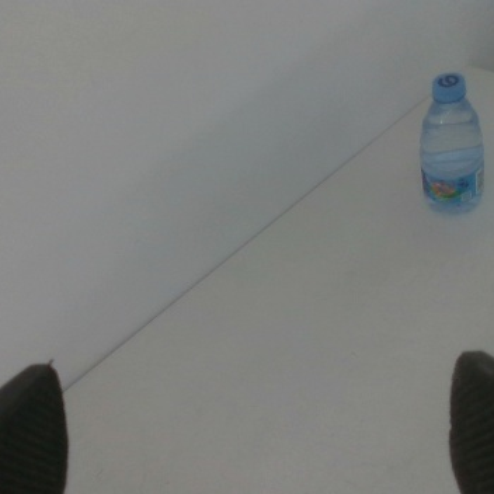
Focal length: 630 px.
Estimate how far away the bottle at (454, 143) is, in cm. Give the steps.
Actual size ≈ 6.2 cm
Opposite edges: (421, 143), (482, 143)
Apparent size = 482 − 421 = 61 px
Distance from the camera = focal length × actual size ÷ apparent size = 630 × 6.2 ÷ 61 = 64.0 cm
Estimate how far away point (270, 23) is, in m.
0.651
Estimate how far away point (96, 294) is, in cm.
67.6
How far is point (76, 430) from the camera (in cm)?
68.3
